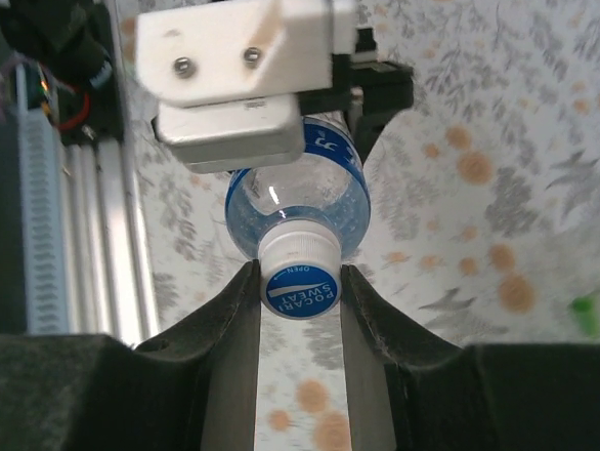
[request] Along the viewing direction, how far away is the blue-label bottle near [311, 197] in centimeters?
[reply] ~16.2 centimeters
[request] Give the depth of the spot at pixel [394, 272] relative to the camera. (Unit: centimeters)
[reply] ~42.9 centimeters
[request] What's the 3D distance the blue-label bottle near [311, 197] to the spot at pixel [345, 284] in centimeters?
[reply] ~4.3 centimeters
[request] I'm trying to tell which is farther from the camera, the spot at pixel [213, 185] or the spot at pixel [261, 50].
[reply] the spot at pixel [213, 185]
[request] What's the distance to the spot at pixel [177, 298] from the camera position in centimeters?
[reply] ~42.5 centimeters
[request] Depth reading at the spot at pixel [216, 282] in centimeters?
[reply] ~42.9 centimeters
